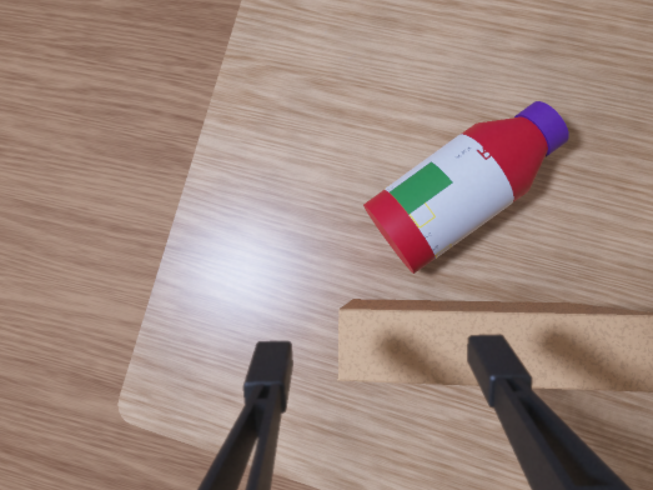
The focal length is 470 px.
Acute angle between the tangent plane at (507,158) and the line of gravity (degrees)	81°
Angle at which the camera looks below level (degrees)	82°
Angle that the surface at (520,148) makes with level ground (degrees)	27°
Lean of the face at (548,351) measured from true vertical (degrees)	90°
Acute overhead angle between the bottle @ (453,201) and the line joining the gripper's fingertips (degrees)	34°
